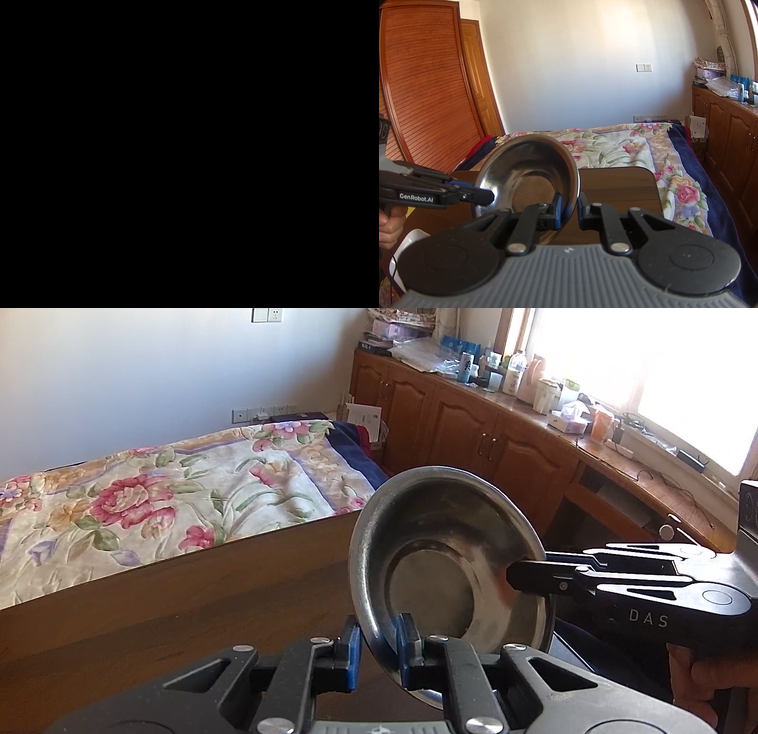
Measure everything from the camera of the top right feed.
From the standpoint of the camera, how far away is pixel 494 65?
186.1 cm

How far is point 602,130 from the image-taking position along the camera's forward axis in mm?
1238

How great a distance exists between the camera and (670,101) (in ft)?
5.29

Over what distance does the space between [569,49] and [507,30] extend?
0.85 m

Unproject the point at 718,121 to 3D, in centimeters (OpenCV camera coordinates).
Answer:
(122.0, -28.6, 102.6)

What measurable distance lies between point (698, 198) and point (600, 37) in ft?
5.55

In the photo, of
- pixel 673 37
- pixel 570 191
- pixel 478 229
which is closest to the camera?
pixel 478 229

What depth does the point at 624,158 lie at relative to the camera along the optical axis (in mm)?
876

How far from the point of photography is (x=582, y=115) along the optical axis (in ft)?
6.43

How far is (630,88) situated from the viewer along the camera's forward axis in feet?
5.50

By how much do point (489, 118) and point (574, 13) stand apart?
161.5cm

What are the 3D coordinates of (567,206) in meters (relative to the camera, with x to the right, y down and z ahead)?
(-0.002, 0.036, 0.119)

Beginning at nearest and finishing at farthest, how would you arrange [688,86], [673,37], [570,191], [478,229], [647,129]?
[478,229] < [570,191] < [647,129] < [673,37] < [688,86]

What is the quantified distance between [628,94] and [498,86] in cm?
159.7

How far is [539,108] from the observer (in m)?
2.04

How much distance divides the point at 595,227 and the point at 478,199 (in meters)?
0.12

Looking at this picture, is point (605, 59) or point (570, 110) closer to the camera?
point (605, 59)

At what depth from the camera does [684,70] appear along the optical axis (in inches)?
54.93

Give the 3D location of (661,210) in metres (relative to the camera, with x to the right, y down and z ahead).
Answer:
(0.147, 0.089, 0.247)

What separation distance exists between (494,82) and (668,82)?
2.10 m

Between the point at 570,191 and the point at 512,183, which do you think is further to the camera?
the point at 512,183

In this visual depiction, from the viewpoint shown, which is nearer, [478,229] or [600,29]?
[478,229]

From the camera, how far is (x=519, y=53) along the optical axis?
1.73 metres
